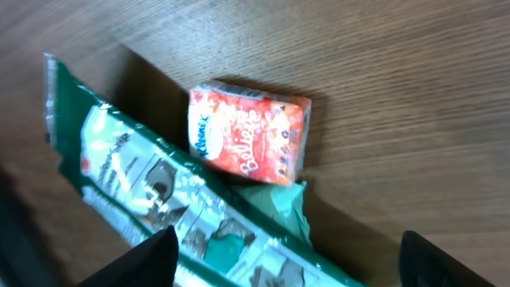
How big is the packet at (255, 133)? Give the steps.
Real size ≈ 7.6 cm
Edges: (188, 121), (304, 143)
Apparent size = √((304 − 188)² + (143 − 121)²) = 118 px
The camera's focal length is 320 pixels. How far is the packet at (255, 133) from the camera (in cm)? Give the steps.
Depth = focal length × real size / apparent size = 320 × 7.6 / 118 = 20.6 cm
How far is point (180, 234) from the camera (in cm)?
21.1
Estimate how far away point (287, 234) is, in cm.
20.4
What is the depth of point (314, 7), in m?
0.181
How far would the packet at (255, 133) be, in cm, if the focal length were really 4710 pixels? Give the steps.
Depth = focal length × real size / apparent size = 4710 × 7.6 / 118 = 303.4 cm
